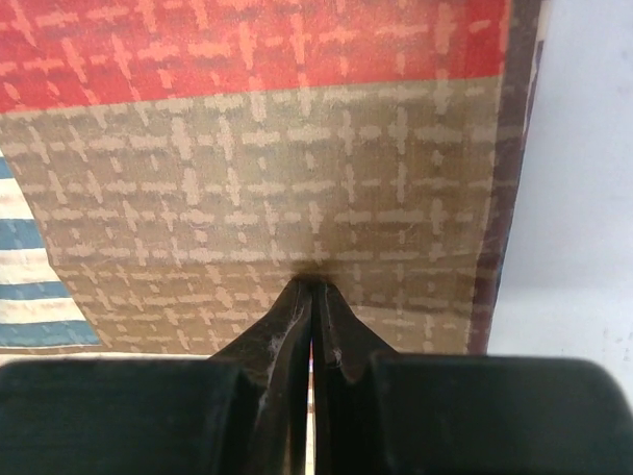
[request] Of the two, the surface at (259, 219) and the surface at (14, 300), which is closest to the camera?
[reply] Comparing the surface at (259, 219) and the surface at (14, 300), the smaller distance from the camera belongs to the surface at (259, 219).
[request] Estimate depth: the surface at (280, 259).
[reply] From where the picture was taken, the surface at (280, 259) is about 14.2 centimetres away.
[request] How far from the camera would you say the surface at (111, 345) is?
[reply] From where the picture was taken, the surface at (111, 345) is about 17.8 centimetres away.
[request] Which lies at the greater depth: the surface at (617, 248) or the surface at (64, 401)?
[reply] Given the surface at (617, 248) and the surface at (64, 401), the farther one from the lens is the surface at (617, 248).
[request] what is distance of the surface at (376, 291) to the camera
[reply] The range from the camera to the surface at (376, 291) is 14.4 centimetres.
